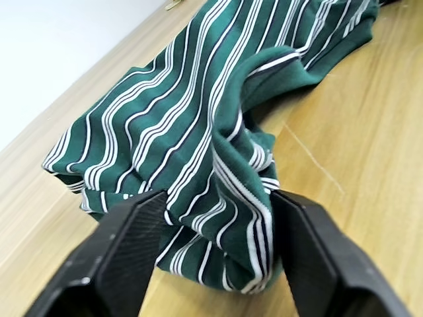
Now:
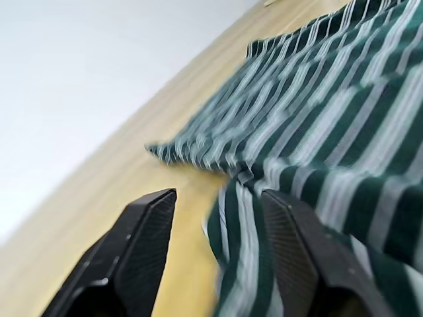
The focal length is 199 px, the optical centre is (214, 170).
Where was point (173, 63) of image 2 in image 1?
[75, 56]
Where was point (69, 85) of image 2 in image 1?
out of view
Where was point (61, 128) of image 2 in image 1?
out of view
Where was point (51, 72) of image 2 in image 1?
out of view
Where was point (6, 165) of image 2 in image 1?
out of view
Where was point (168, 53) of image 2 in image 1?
[67, 46]
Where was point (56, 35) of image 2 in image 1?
out of view
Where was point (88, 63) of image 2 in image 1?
out of view
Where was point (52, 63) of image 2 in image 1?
out of view
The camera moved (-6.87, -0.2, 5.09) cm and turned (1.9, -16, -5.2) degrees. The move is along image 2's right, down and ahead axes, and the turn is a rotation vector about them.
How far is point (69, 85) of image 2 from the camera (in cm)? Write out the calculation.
Match in image 1: out of view, so can't triangulate
Depth: about 49.0 cm
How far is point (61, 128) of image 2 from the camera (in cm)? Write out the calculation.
Match in image 1: out of view, so can't triangulate
Depth: about 49.9 cm
